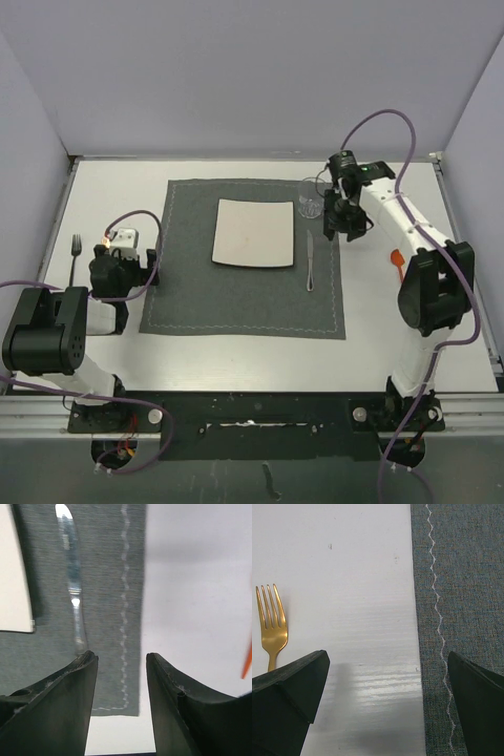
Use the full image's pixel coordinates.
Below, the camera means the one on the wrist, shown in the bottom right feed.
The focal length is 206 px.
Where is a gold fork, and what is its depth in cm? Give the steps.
Position in the image: (272, 627)
Endpoints: (261, 629), (287, 626)
Size in pixels = √((287 - 261)² + (629 - 626)²) = 26 px
Actual size ≈ 2.5 cm
Distance from the camera = focal length · actual size / size in pixels = 206 · 2.5 / 26 = 19.8 cm
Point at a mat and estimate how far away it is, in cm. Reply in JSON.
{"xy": [485, 582], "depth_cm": 20.8}
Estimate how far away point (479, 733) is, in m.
0.095
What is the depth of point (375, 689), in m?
0.180
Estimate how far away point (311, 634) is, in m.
0.199
